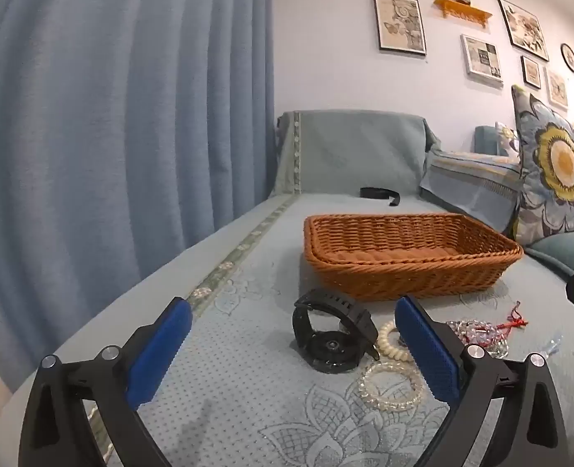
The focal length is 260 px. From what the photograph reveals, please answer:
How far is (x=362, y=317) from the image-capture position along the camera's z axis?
0.17m

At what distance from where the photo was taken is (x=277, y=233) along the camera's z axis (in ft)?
1.81

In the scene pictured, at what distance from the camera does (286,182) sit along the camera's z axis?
4.108 feet

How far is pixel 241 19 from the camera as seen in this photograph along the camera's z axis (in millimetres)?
733

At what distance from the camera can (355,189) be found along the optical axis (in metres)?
1.19

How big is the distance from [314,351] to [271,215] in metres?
0.57

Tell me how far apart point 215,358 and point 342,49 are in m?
1.60

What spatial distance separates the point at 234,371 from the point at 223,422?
0.05 metres

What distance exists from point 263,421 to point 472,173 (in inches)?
35.77

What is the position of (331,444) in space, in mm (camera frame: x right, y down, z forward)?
(27, 133, 118)

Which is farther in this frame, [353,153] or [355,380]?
[353,153]

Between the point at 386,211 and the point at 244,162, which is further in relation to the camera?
the point at 244,162

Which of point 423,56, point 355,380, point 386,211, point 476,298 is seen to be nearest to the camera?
point 355,380

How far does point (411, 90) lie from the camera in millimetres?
1188

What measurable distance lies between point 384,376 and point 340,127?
1.23 m

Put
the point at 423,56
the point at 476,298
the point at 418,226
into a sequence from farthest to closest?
the point at 423,56
the point at 418,226
the point at 476,298

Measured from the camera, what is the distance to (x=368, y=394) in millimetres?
153

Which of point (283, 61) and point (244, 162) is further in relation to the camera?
point (283, 61)

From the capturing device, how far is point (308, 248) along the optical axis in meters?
0.28

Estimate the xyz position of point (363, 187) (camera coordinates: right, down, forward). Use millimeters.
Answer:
(372, -222, 1184)

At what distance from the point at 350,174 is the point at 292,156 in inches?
12.01

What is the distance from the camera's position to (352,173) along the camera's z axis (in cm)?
119.3

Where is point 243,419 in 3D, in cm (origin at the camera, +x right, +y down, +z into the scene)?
(-3.1, 12.8, 13.9)
